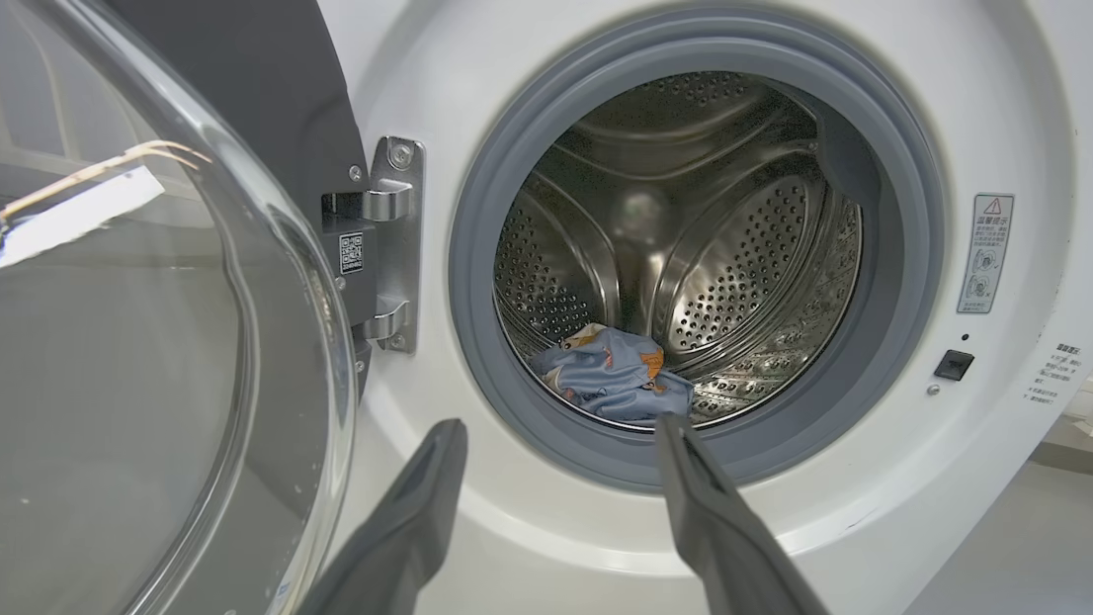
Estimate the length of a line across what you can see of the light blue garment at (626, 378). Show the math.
Actual size ≈ 16.4 cm
Edges: (539, 353), (692, 397)
Apparent size = sqrt((692 - 539)^2 + (397 - 353)^2) = 159 px
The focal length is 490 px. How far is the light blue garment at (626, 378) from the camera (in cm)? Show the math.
Distance = focal length * actual size / apparent size = 490 * 16.4 / 159 = 50.5 cm
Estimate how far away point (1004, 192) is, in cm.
29.5
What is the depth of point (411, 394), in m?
0.36
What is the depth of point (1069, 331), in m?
0.32
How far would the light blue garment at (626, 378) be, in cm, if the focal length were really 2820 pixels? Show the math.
Distance = focal length * actual size / apparent size = 2820 * 16.4 / 159 = 290.9 cm
